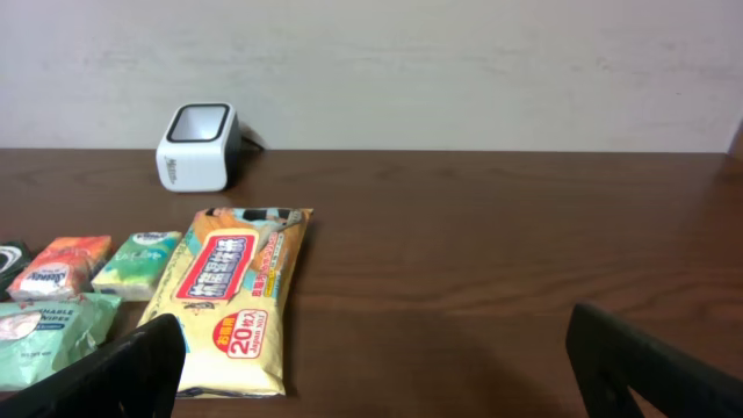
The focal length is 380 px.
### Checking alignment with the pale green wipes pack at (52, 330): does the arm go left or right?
left

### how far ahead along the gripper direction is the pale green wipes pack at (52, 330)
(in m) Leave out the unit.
0.125

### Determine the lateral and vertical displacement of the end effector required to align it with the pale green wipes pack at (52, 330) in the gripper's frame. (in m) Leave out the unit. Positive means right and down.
[-0.218, 0.113]

